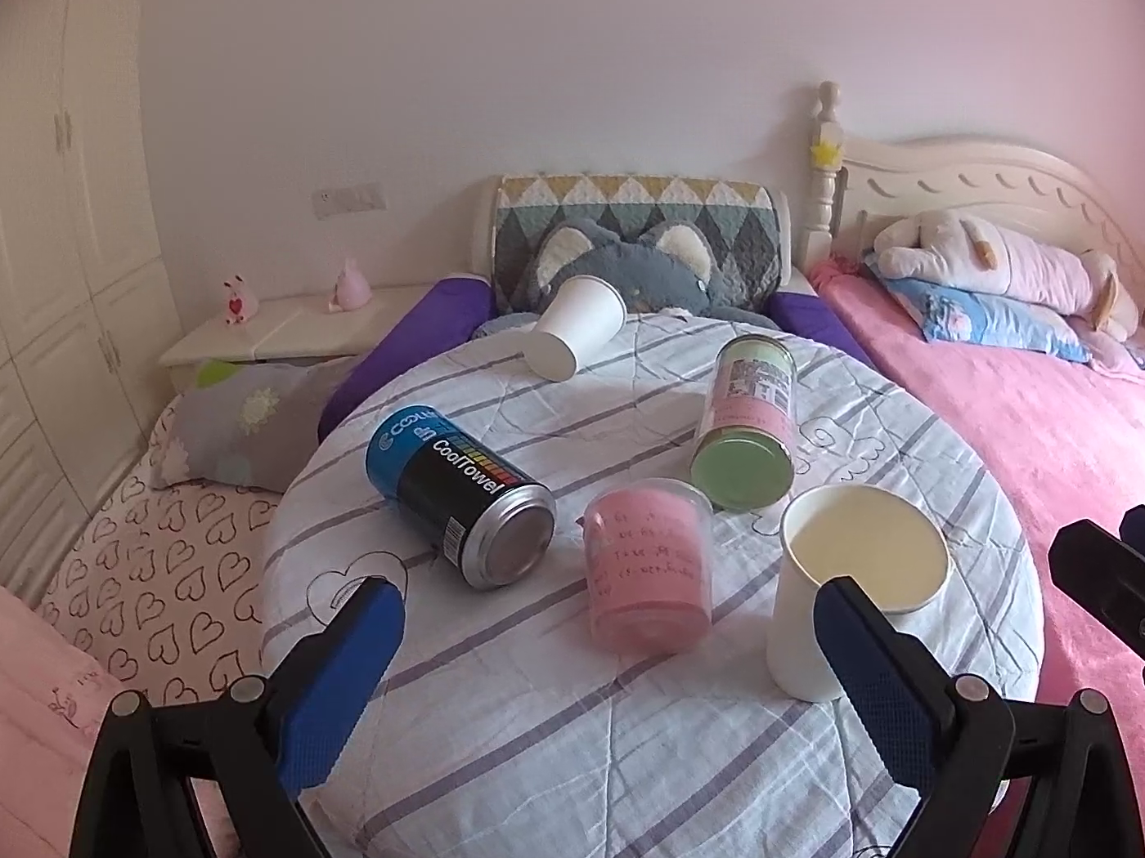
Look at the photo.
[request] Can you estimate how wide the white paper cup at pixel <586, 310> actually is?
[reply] Approximately 6 centimetres.
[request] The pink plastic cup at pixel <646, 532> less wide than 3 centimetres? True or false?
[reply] False.
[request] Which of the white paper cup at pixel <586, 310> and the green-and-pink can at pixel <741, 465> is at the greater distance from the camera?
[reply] The white paper cup.
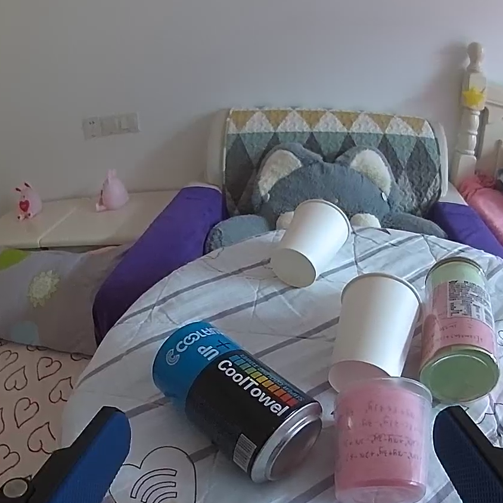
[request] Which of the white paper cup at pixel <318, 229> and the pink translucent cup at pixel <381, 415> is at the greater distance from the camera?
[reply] The white paper cup.
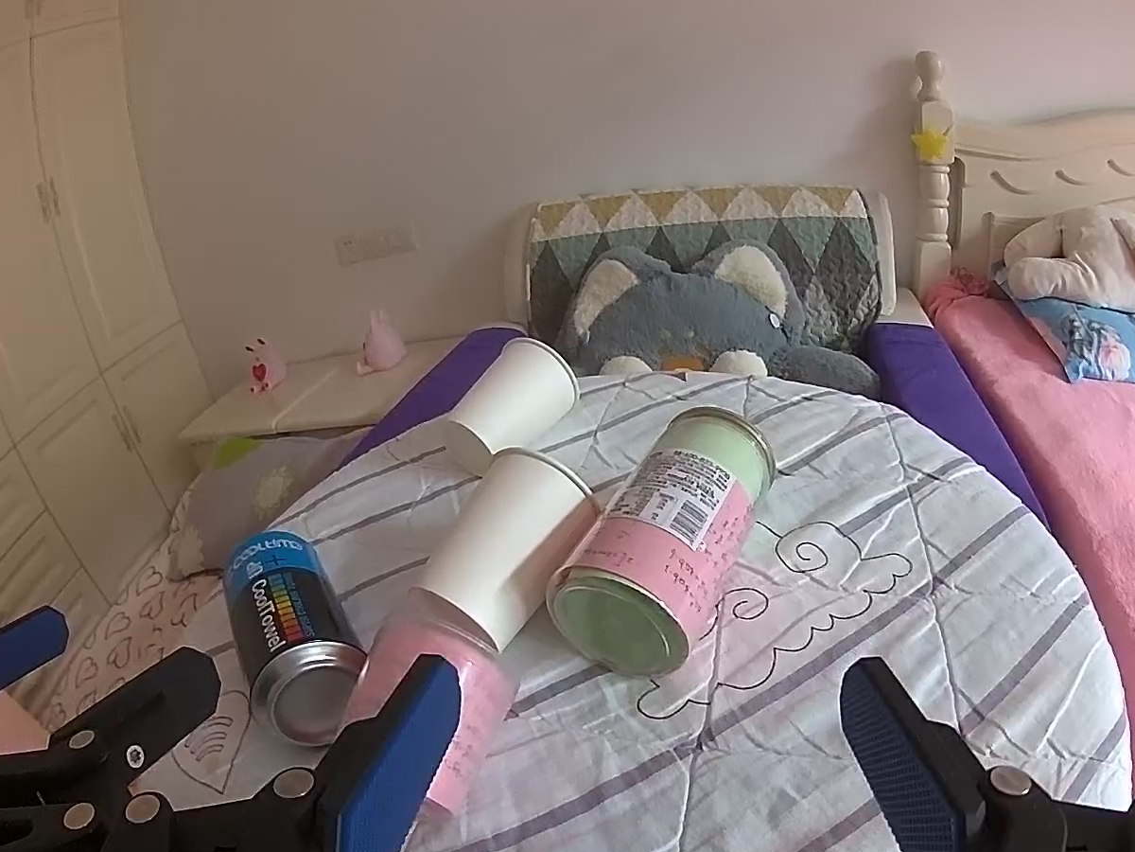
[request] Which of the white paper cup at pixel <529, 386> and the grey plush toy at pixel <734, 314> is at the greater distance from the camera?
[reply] The grey plush toy.
